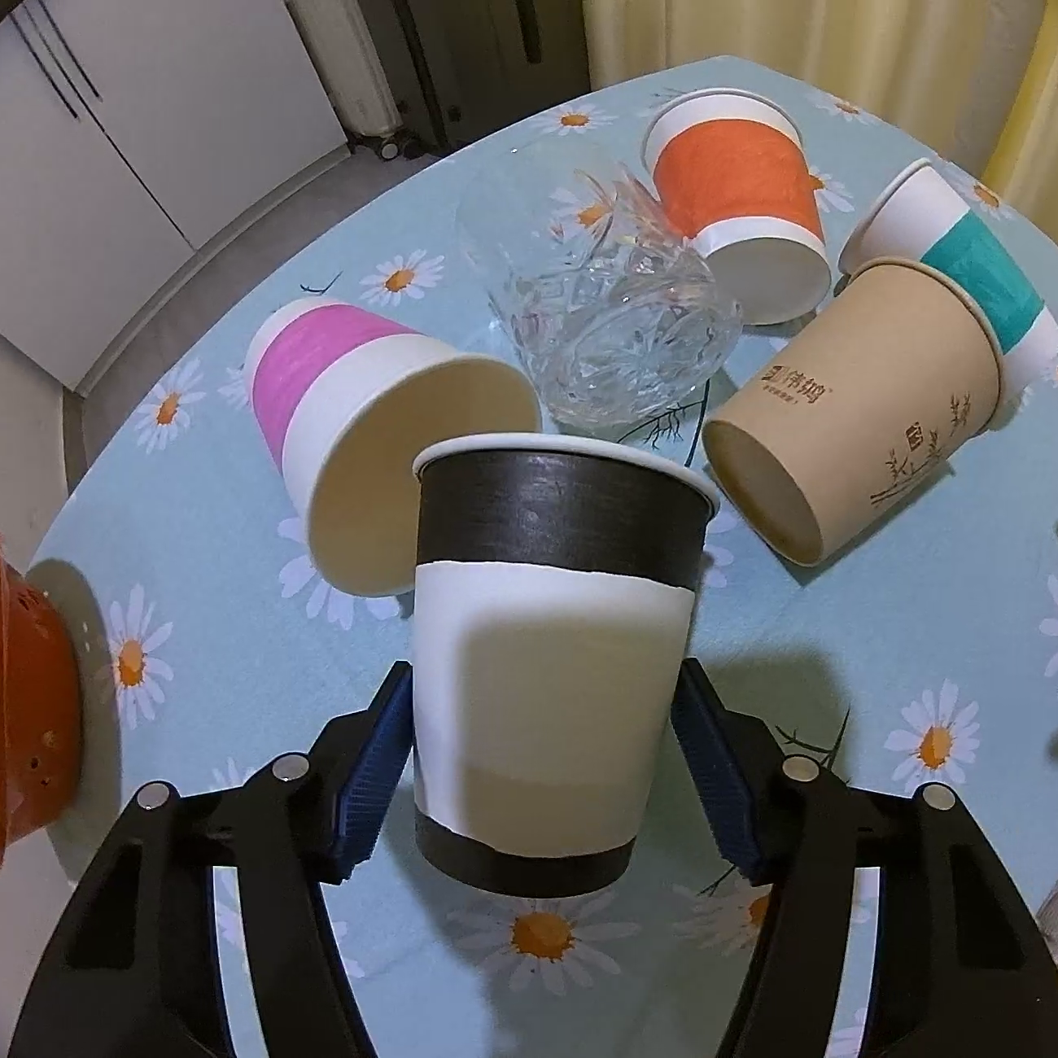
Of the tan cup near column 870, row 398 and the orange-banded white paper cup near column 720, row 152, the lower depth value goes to the tan cup.
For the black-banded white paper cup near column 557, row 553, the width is 5.5 centimeters.
